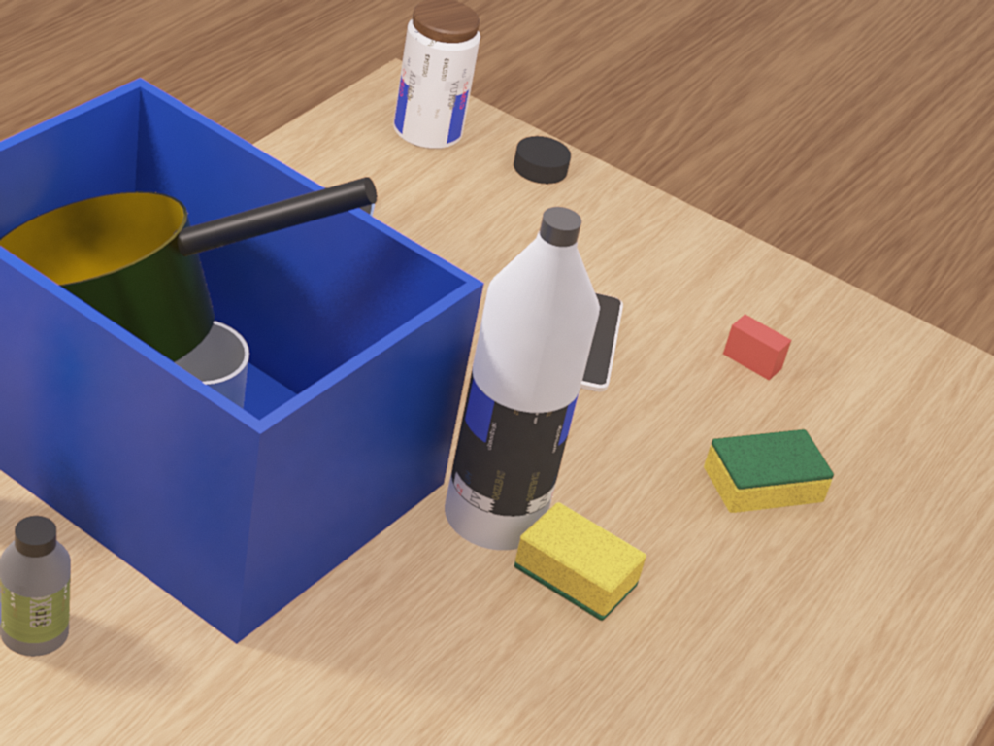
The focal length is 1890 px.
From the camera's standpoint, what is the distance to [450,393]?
1.544 metres

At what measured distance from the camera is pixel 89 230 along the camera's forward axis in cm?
161.2

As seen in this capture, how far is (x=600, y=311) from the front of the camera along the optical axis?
184.0cm

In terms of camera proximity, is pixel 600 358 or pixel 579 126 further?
pixel 579 126

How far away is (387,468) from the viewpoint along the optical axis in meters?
1.517

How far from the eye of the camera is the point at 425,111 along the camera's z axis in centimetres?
198.7

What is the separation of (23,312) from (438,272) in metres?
0.322

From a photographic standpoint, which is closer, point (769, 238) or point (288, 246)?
point (288, 246)

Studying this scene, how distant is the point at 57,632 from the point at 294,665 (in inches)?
7.07

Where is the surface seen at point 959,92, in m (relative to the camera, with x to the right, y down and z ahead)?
(0.911, -0.552, 3.716)

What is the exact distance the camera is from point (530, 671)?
1481 mm

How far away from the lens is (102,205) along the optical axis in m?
1.603

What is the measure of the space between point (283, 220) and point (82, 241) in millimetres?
238

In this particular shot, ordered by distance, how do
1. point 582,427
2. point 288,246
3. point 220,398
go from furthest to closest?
1. point 582,427
2. point 288,246
3. point 220,398

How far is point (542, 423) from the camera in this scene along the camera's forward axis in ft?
4.887

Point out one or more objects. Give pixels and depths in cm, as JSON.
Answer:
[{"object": "bottle", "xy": [35, 589], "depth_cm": 136.5}, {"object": "block", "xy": [756, 347], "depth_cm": 180.4}]

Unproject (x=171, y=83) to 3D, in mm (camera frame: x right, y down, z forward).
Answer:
(-566, -504, 3279)

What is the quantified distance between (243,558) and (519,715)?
246 millimetres
